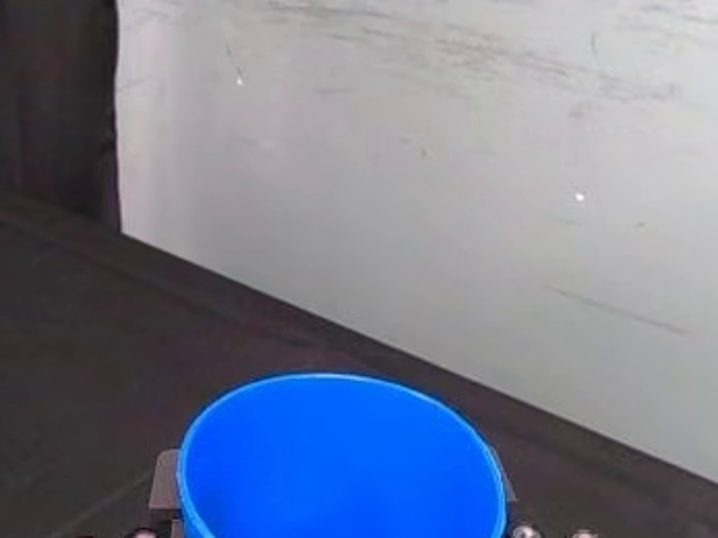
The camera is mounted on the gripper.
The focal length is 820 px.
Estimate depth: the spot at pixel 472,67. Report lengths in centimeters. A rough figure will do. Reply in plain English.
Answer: Looking through the camera, the spot at pixel 472,67 is about 73 centimeters away.
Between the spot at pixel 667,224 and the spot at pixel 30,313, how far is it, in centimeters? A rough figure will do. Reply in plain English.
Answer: The distance of the spot at pixel 30,313 from the spot at pixel 667,224 is about 49 centimeters.
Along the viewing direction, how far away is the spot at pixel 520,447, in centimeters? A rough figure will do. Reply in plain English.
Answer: From where the picture was taken, the spot at pixel 520,447 is about 44 centimeters away.
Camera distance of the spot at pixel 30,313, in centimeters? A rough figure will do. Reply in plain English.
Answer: The camera sees the spot at pixel 30,313 at a depth of 53 centimeters.
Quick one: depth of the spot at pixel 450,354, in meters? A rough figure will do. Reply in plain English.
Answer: Relative to the camera, the spot at pixel 450,354 sits at a depth of 0.83 meters.
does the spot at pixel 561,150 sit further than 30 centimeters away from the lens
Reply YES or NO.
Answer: YES
